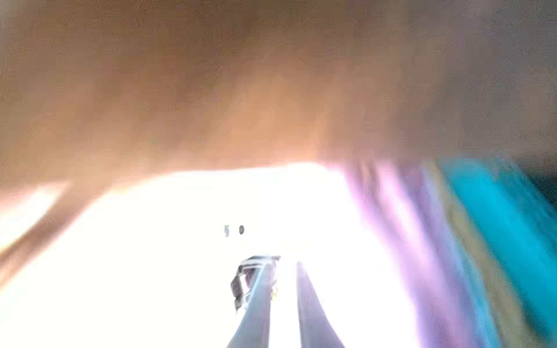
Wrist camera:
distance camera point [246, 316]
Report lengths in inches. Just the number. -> 2.5
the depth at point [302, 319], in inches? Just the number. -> 2.5
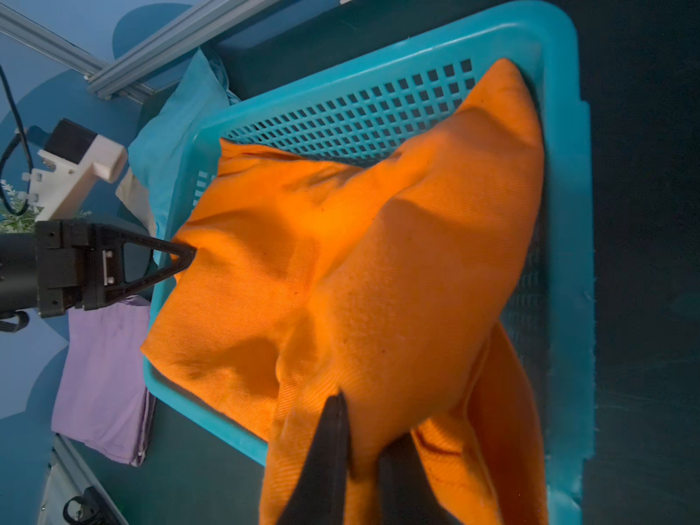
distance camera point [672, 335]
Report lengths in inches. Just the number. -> 7.1
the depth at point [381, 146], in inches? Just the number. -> 10.9
